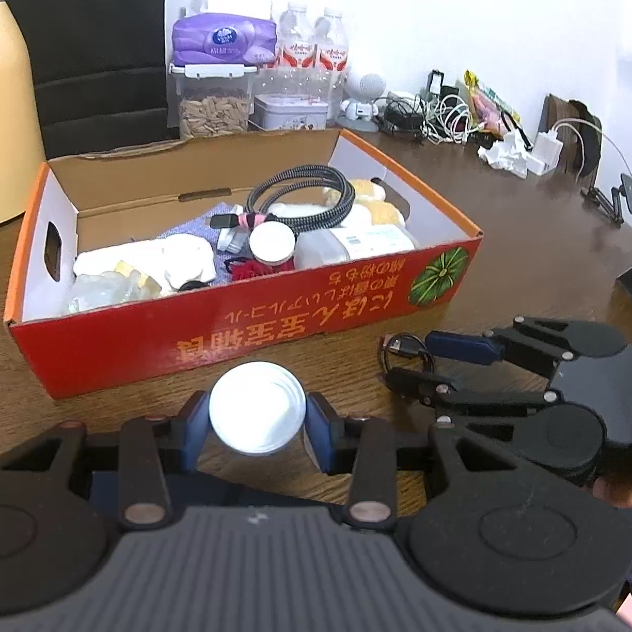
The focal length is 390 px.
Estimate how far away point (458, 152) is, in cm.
63.2
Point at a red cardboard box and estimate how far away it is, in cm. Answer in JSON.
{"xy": [88, 202], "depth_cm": 36.2}
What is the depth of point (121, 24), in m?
0.37
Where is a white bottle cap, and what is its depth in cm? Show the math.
Location: (271, 241)
Opposite edges: (249, 243), (295, 243)
Span in the image = 295 − 249 = 46 px
Physical span ≈ 3.1 cm
Distance = focal length × physical span / span in the image = 390 × 3.1 / 46 = 26.3 cm
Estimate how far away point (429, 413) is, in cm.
23.2
